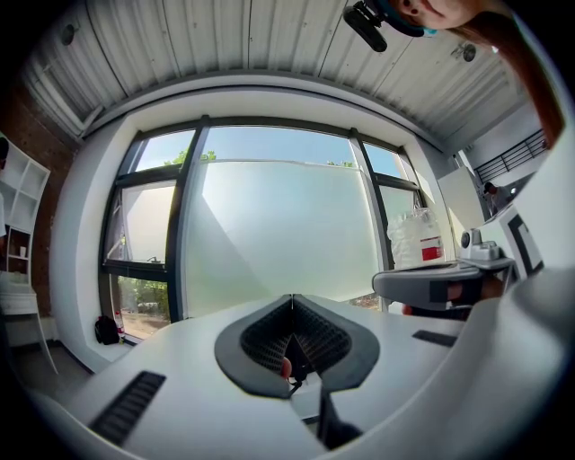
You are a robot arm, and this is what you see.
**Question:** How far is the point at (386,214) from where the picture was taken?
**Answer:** It's 1.184 m away.

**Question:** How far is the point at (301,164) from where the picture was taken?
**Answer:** It's 1.169 m away.

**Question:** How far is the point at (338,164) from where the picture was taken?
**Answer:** It's 1.264 m away.

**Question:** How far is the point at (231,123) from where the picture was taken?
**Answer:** It's 1.127 m away.

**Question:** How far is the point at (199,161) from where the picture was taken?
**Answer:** It's 1.007 m away.

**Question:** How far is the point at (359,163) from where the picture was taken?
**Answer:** It's 1.277 m away.

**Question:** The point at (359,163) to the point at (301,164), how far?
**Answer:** Straight line: 0.665 m.

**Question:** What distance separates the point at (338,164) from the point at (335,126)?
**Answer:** ~0.544 m

